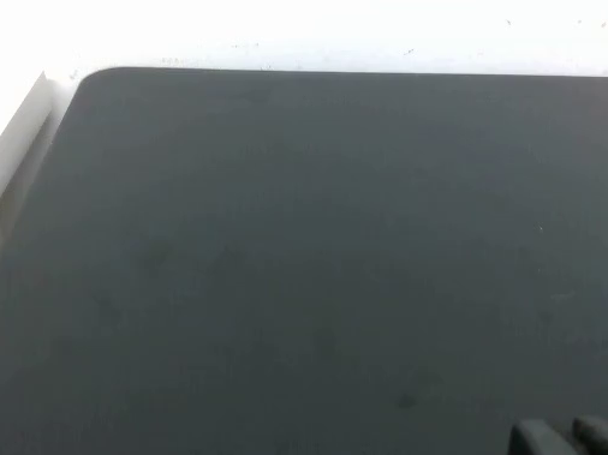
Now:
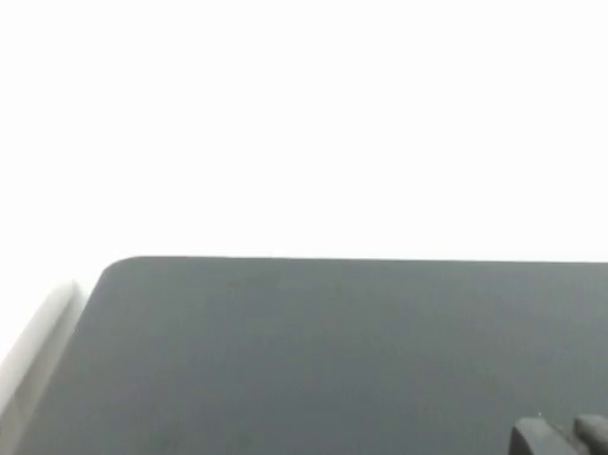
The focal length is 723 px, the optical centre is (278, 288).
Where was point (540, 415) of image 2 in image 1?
[542, 222]
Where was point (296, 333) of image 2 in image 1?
[288, 142]
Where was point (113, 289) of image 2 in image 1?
[92, 97]
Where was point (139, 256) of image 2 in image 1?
[119, 67]
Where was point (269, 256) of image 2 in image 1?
[261, 63]
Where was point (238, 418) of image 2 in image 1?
[227, 226]
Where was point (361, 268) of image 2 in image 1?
[359, 76]
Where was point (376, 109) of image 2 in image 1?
out of view
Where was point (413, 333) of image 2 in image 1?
[414, 142]
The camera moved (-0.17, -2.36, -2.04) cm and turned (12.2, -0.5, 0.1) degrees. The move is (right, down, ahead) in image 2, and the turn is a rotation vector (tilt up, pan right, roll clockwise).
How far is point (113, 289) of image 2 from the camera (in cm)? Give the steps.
In image 1: (92, 97)
Lens distortion: small
Corrected for the turn = (92, 97) rotated by (-12.2, 0.5, -0.1) degrees = (104, 256)
Parallax in y = 256 - 289 = -33 px
Pixels from centre = 256 - 288 = -32 px
Depth = (focal length × move down - pixels from centre × move ahead) / parallax = (723 × (-2.36) - (-32) × (-2.04)) / (-33) = (-1706.28 - 65.28) / (-33) = -1771.56 / (-33) = 53.7 cm
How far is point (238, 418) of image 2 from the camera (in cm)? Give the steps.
In image 1: (227, 226)
Lens distortion: small
Corrected for the turn = (227, 226) rotated by (-12.2, 0.5, -0.1) degrees = (233, 381)
Parallax in y = 381 - 418 = -37 px
Pixels from centre = 381 - 288 = 93 px
Depth = (focal length × move down - pixels from centre × move ahead) / parallax = (723 × (-2.36) - 93 × (-2.04)) / (-37) = (-1706.28 - (-189.72)) / (-37) = -1516.56 / (-37) = 41.0 cm
